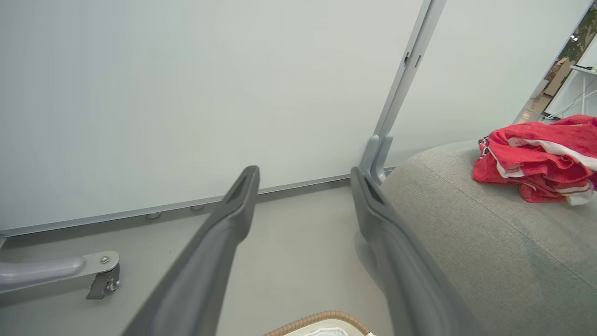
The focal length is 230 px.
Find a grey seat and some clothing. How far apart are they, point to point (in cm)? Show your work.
Grey seat: pixel (510, 246), depth ≈ 33.1 cm
Clothing: pixel (537, 155), depth ≈ 33.8 cm
Gap across the image ≈ 14.8 cm
Depth gap = 33.8 - 33.1 = 0.7 cm
Total distance = √(gap across the image² + depth gap²) = √(14.8² + 0.7²) = 14.8 cm
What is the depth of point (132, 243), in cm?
54.1
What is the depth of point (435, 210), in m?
0.418
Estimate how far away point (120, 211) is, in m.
0.514
